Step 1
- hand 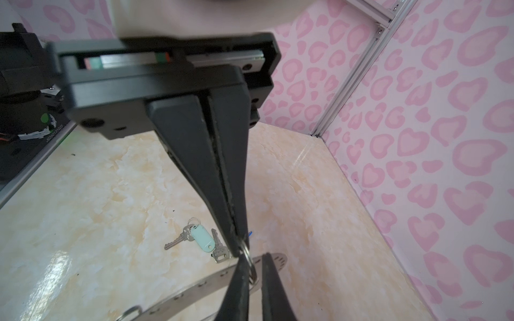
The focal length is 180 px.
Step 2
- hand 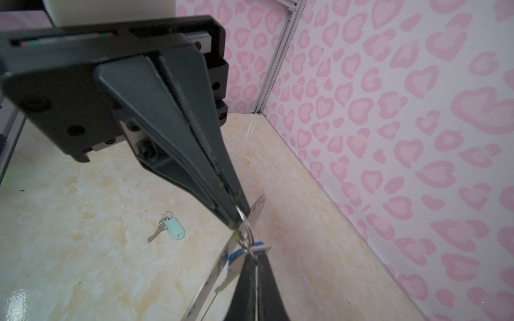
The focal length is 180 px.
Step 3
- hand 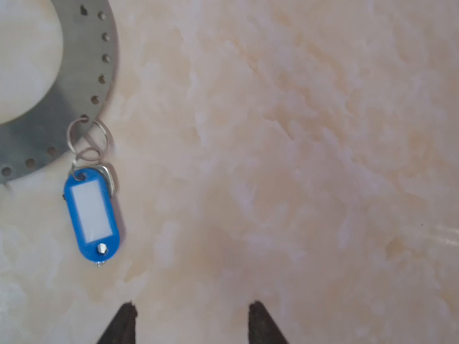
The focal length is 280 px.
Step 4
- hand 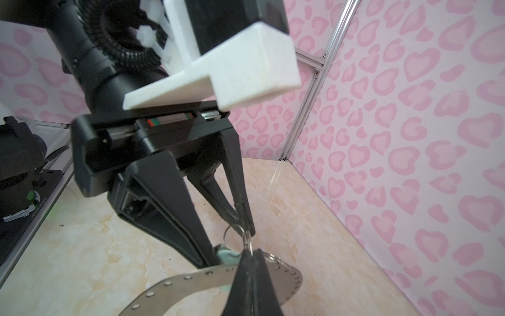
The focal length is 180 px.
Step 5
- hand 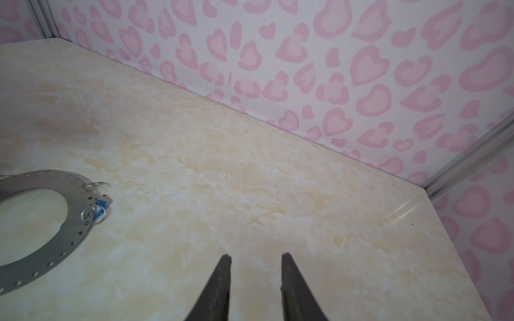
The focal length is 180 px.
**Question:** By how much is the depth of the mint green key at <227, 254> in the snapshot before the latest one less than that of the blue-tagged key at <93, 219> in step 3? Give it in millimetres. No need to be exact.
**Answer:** 43mm

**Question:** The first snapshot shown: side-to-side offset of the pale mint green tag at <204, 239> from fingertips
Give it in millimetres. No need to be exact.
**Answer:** 85mm left

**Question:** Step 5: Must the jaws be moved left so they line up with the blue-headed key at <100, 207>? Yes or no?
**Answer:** yes

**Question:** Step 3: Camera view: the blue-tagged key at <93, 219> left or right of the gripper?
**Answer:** left

